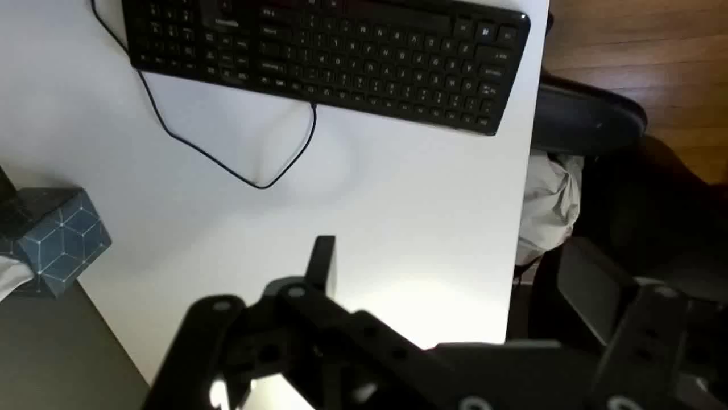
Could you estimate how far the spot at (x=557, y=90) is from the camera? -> Roughly 0.534 m from the viewpoint.
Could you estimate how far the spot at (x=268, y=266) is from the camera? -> Roughly 0.703 m from the viewpoint.
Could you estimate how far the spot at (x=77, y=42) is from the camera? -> Roughly 0.515 m from the viewpoint.
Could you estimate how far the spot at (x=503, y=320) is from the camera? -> Roughly 0.705 m from the viewpoint.
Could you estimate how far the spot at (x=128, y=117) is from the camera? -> Roughly 0.567 m from the viewpoint.
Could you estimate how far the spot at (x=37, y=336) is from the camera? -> Roughly 0.717 m from the viewpoint.
